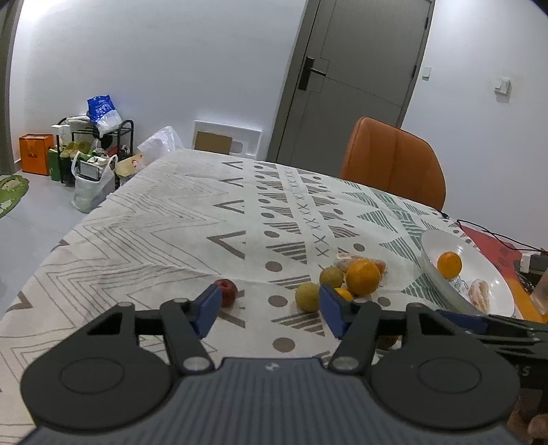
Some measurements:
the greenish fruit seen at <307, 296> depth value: 22.4cm.
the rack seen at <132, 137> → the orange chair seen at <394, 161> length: 168.3cm.
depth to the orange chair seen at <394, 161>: 82.4cm.
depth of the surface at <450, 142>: 110.7cm.
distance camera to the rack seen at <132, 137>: 156.0cm.
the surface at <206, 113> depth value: 155.6cm.
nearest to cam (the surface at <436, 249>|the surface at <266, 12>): The surface at <436, 249>.
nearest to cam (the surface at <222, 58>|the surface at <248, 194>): The surface at <248, 194>.
